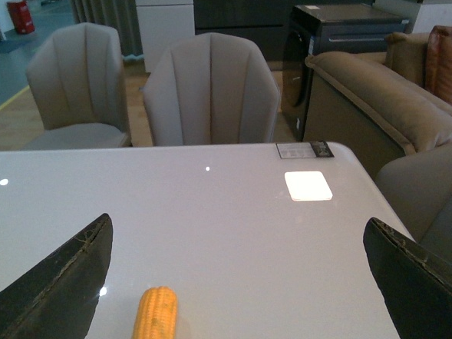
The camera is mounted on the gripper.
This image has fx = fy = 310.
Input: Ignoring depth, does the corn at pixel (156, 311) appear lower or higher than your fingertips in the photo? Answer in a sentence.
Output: The corn at pixel (156, 311) is lower in the photo.
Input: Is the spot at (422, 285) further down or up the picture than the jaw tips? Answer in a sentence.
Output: In the picture, the spot at (422, 285) appears further down.
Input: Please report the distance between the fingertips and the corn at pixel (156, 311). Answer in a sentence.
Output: The fingertips are 32.1 centimetres from the corn at pixel (156, 311).
